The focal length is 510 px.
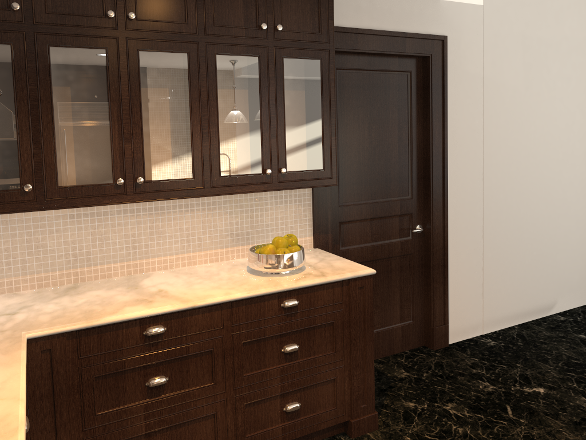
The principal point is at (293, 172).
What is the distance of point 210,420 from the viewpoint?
238 centimetres

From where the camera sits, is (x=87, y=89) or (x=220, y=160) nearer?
(x=87, y=89)

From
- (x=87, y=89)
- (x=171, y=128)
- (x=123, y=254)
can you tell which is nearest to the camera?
(x=87, y=89)

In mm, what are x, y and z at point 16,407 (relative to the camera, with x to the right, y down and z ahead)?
(-777, 660, 1421)

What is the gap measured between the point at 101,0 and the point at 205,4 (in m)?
0.50

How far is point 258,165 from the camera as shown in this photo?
2.75 meters

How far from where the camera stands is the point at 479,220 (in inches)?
157

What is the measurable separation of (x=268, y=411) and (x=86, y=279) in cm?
116

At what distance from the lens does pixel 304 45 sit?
2.83 metres

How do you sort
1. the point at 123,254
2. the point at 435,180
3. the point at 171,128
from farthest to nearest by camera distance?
the point at 435,180 → the point at 123,254 → the point at 171,128

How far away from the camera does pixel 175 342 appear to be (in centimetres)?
227

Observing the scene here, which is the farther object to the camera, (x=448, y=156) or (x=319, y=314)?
(x=448, y=156)

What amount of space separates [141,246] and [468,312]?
2.62 meters

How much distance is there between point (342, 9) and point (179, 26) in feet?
4.03

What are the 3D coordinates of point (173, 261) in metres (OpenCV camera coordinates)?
(-0.68, 0.50, 2.86)

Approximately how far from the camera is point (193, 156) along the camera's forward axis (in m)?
2.57

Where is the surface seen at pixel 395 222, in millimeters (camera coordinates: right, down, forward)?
(749, 365, 3704)

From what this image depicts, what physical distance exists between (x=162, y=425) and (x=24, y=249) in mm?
1088

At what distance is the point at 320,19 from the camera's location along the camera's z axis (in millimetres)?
2870

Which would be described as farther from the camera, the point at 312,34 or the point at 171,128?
the point at 312,34

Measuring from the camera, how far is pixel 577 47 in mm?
4416

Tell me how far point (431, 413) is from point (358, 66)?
2.22 m

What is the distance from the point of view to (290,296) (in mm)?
2530
